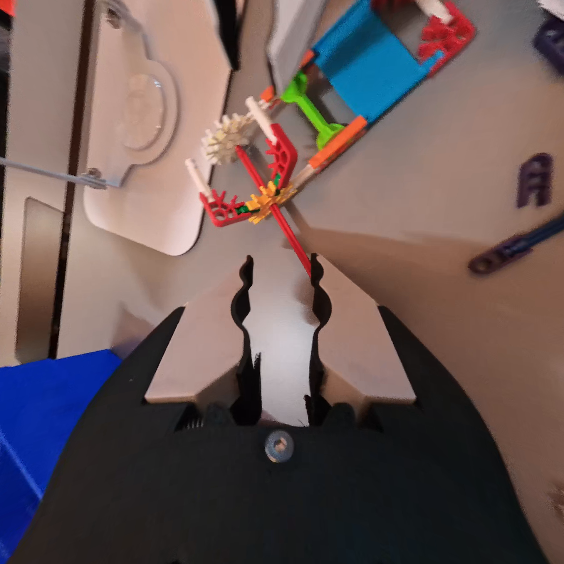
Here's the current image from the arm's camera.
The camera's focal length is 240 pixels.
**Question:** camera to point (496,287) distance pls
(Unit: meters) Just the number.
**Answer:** 0.126

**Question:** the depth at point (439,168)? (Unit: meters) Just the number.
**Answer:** 0.133

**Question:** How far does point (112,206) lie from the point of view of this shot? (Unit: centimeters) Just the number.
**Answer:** 24.5

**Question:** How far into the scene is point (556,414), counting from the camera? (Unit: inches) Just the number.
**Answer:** 4.7

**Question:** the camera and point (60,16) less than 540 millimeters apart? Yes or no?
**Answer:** yes

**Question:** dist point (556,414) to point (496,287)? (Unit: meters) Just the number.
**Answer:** 0.069

